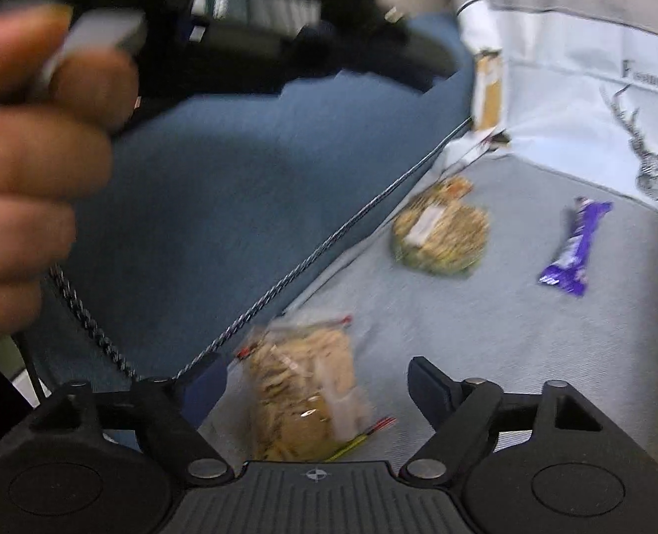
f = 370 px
**Question:** How much more distant than the spot at x=75, y=35 is the spot at x=297, y=179 (cm)?
**Answer:** 17.3 cm.

**Question:** What distance separates the spot at x=279, y=283 from the camera (cm)?
**Answer:** 25.4 cm.

**Question:** How far does the spot at x=20, y=319 lie from the point of view of this shot (cm)?
**Answer:** 7.4 cm.

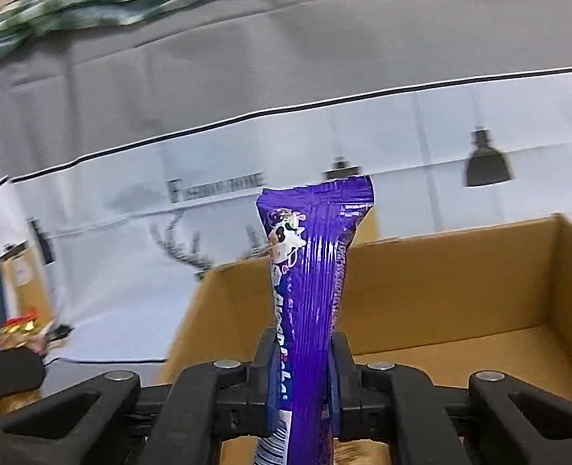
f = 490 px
**Question:** How much more distant than the spot at x=300, y=286 is the spot at x=488, y=207 (cm)?
**Answer:** 40.0 cm.

**Question:** What distance separates the spot at x=171, y=102 from the camera (cm)?
**Answer:** 59.4 cm.

**Question:** How far does the spot at x=251, y=415 lie from the point of view of this shot (cm)?
**Answer:** 9.3 cm.

